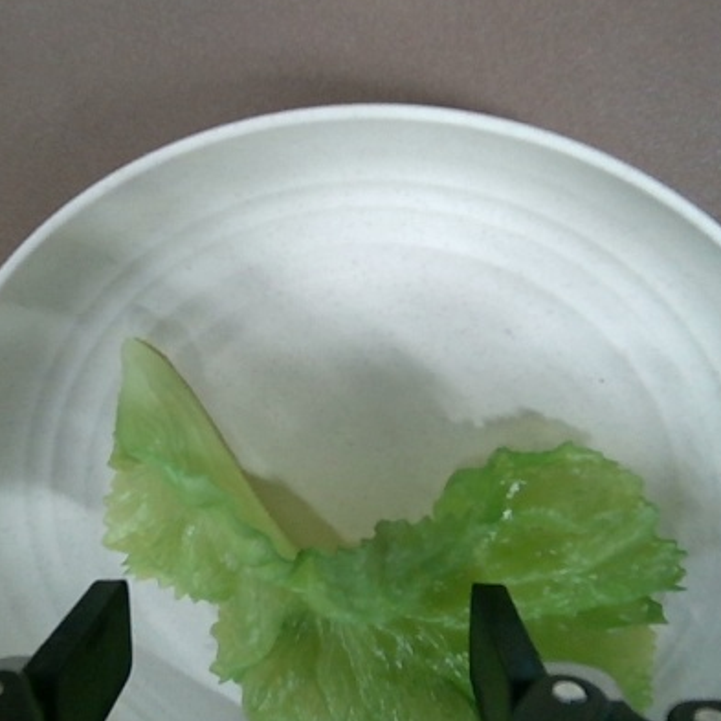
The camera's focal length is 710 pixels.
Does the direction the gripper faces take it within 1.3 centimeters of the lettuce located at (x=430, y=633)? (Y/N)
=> N.
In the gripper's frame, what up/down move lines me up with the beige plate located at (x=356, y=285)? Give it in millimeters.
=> It's 81 millimeters up.
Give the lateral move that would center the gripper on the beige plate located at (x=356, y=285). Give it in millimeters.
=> Right: 13 millimeters.
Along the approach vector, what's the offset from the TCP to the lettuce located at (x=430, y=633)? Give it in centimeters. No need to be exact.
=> 1 centimeter.
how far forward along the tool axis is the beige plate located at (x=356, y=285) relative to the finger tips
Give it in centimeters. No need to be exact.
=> 1 centimeter.
